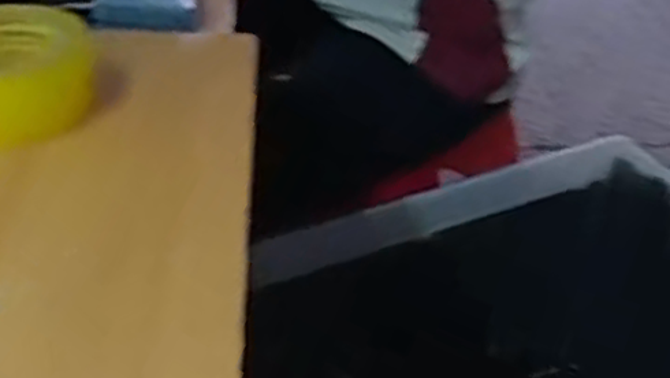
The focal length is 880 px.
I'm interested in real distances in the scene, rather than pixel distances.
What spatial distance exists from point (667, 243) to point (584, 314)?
0.153 metres

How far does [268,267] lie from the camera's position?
1106 millimetres

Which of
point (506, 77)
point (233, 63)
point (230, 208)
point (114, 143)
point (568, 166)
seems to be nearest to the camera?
point (230, 208)

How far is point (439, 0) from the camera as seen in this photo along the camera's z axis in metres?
1.018

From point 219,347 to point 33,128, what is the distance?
0.235 meters

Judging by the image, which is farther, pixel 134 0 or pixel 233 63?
pixel 134 0

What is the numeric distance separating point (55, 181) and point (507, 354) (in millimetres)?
872

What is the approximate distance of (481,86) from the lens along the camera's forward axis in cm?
110.2

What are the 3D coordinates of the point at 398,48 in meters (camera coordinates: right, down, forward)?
(0.078, -0.173, 1.079)

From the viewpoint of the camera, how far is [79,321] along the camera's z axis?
0.446 meters

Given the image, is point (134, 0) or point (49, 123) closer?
point (49, 123)

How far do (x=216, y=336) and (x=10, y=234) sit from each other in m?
0.149

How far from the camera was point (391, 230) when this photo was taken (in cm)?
115.0

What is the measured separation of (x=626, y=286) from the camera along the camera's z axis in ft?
4.048

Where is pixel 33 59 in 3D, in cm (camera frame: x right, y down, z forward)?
(-21.3, -9.1, 62.7)

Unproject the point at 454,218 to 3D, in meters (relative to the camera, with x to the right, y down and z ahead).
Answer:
(0.159, 0.039, 1.168)

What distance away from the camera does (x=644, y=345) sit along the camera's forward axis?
1.237 m

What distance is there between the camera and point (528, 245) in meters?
1.233

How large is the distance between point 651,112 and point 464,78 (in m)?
1.855

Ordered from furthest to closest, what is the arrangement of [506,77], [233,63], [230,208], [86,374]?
[506,77] → [233,63] → [230,208] → [86,374]

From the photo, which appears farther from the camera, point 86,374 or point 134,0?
point 134,0

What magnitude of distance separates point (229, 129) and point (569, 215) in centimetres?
77.2

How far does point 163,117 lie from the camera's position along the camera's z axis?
600 mm
